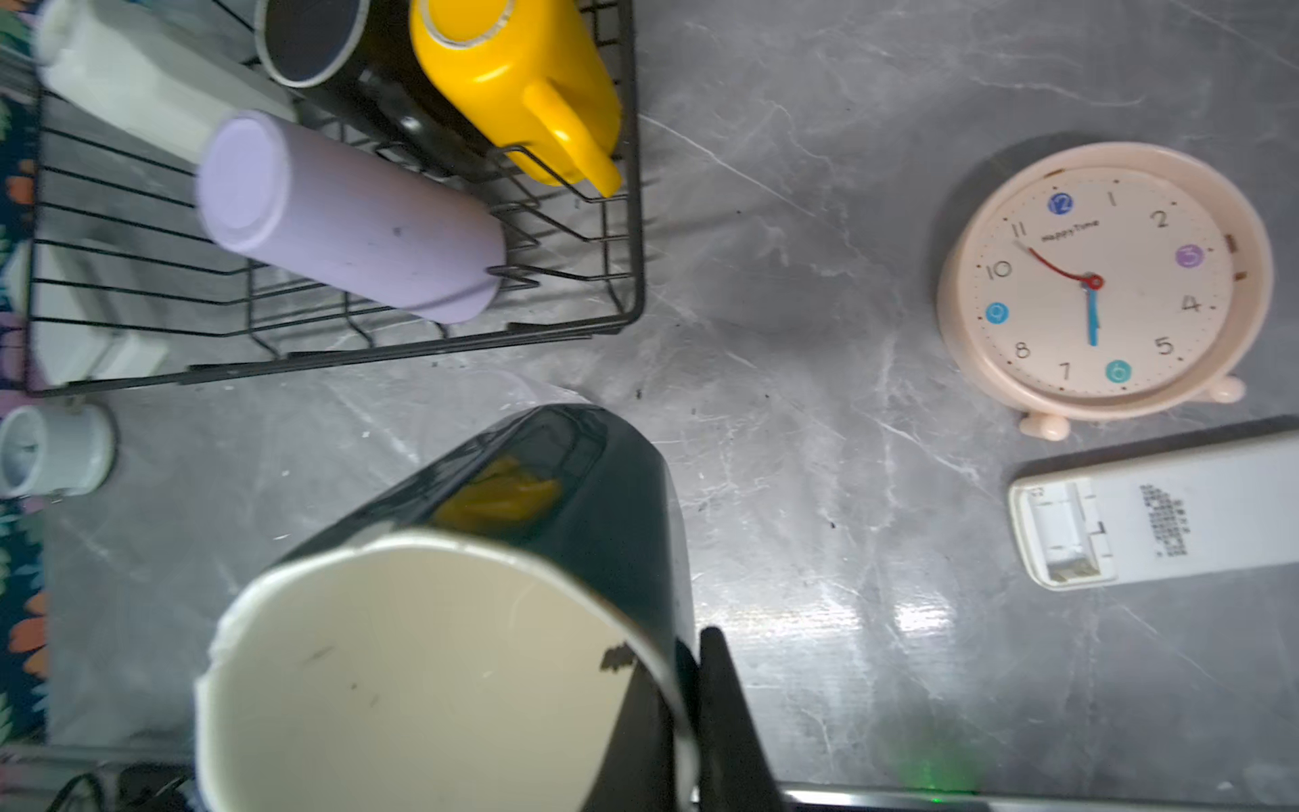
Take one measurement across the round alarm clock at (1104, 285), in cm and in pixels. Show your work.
True size ≈ 12.3 cm
Opposite edges: (1074, 148), (1133, 416)
Size in the image = √((1133 − 1074)² + (416 − 148)²) = 274 px
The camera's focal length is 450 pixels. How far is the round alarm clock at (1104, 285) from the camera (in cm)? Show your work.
Depth = focal length × true size / size in the image = 450 × 12.3 / 274 = 20.2 cm
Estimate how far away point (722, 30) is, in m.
0.309
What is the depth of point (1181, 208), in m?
0.212
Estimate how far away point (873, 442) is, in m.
0.273
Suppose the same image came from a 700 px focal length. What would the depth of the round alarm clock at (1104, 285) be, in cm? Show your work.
Depth = focal length × true size / size in the image = 700 × 12.3 / 274 = 31.4 cm
